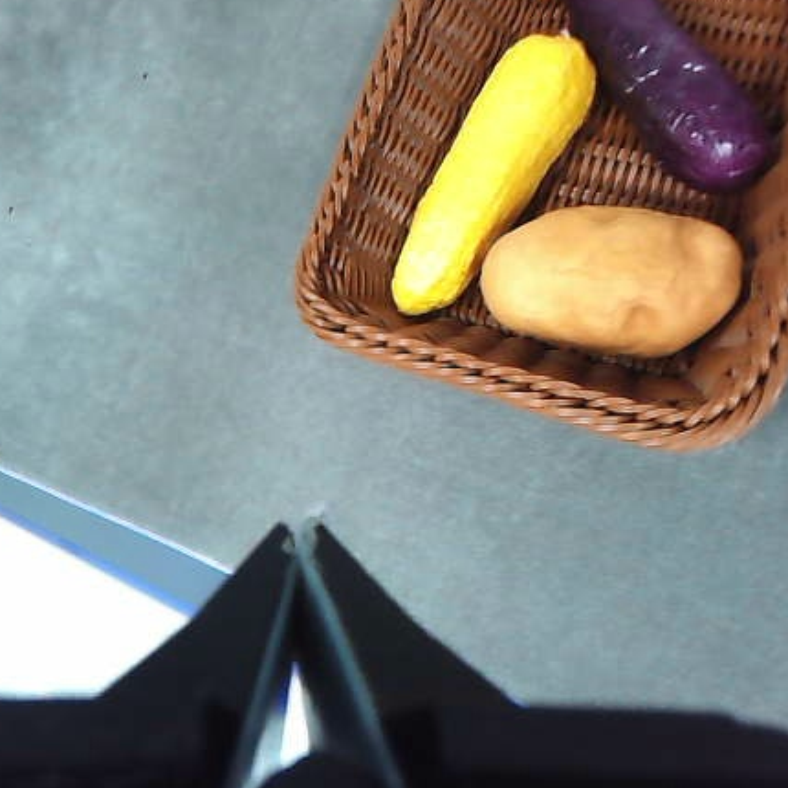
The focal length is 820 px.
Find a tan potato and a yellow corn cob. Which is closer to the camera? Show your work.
Tan potato: at (614, 281), depth ≈ 30.0 cm
Yellow corn cob: at (534, 103), depth ≈ 33.7 cm
Comparison: 30.0 < 33.7
Answer: tan potato
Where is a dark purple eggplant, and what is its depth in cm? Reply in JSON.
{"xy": [695, 118], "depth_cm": 31.6}
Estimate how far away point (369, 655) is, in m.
0.088
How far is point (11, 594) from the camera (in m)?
0.467
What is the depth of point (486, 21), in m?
0.389
